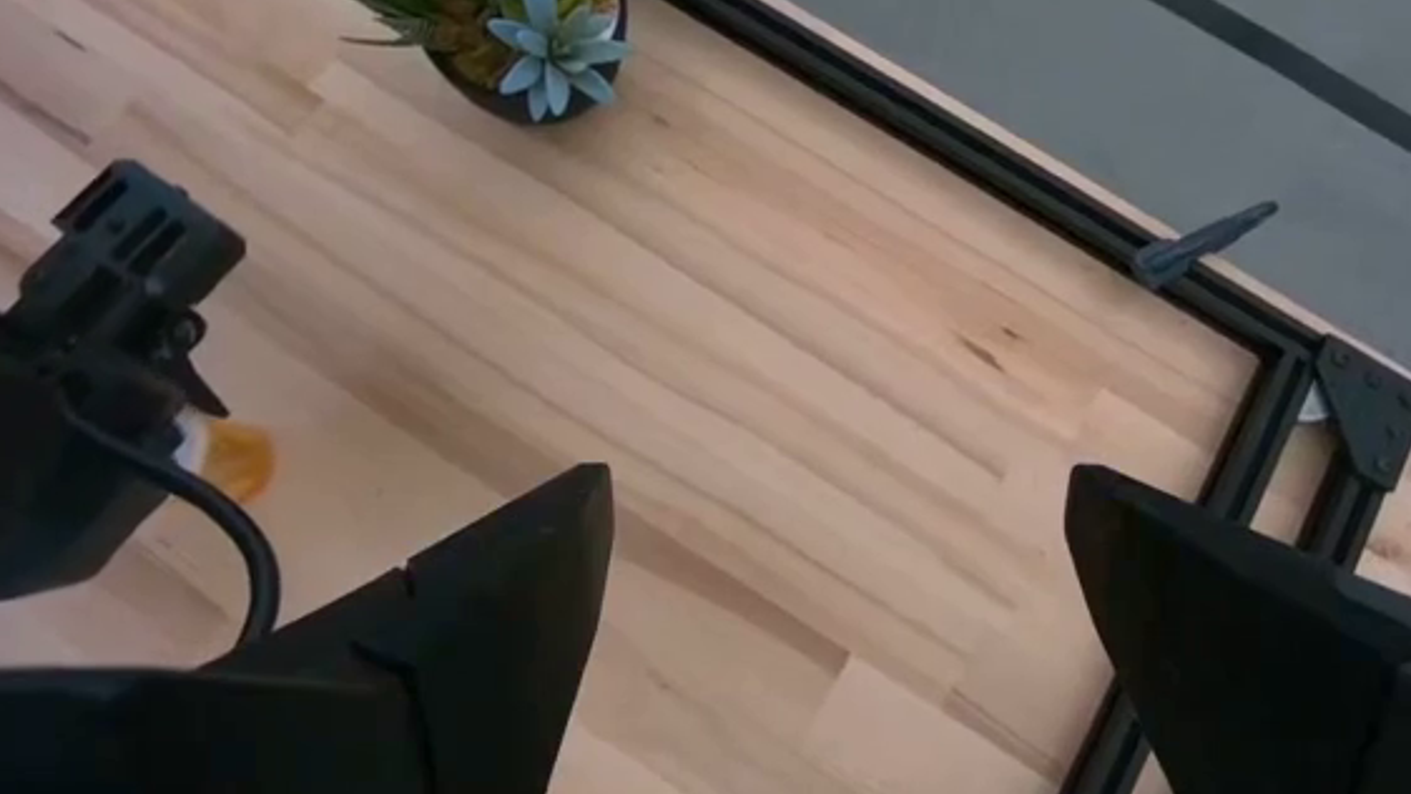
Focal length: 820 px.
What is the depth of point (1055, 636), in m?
0.40
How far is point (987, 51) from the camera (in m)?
1.46
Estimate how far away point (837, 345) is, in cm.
43.0
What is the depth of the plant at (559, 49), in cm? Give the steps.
True span ≈ 4.7 cm
Edges: (524, 92), (592, 11)
Span in the image = √((592 − 524)² + (92 − 11)²) = 106 px
Depth = focal length × true span / span in the image = 820 × 4.7 / 106 = 36.4 cm
